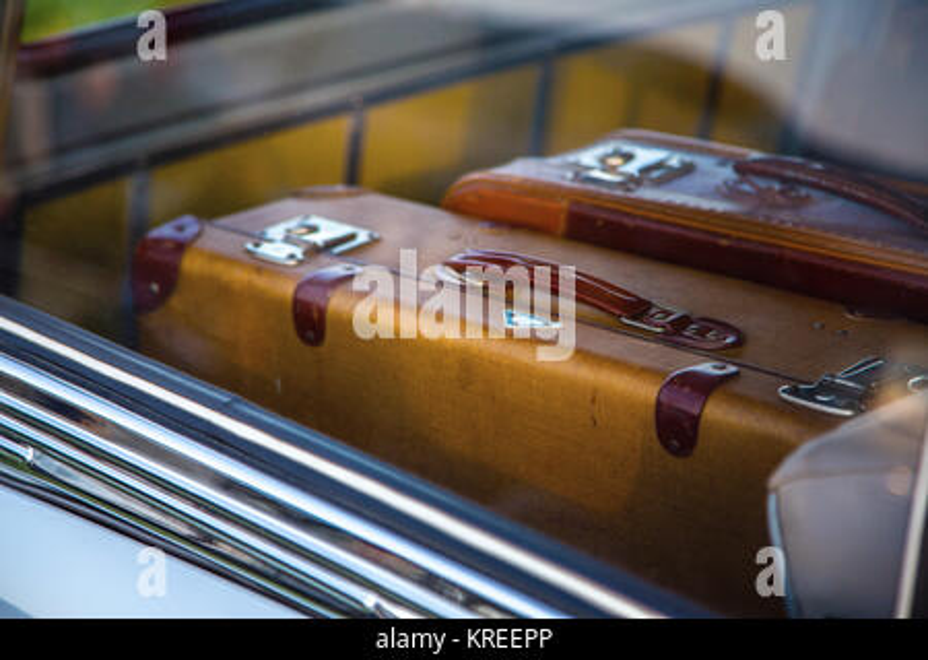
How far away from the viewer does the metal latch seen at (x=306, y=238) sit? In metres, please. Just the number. 0.966
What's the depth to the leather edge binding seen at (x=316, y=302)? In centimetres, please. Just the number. 91.1
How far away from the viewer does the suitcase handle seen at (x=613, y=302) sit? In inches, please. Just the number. 34.2
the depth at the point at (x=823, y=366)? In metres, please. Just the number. 0.826
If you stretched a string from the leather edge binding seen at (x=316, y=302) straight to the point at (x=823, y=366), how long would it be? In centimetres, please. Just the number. 26.0
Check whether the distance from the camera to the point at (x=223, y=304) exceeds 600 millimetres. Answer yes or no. Yes.
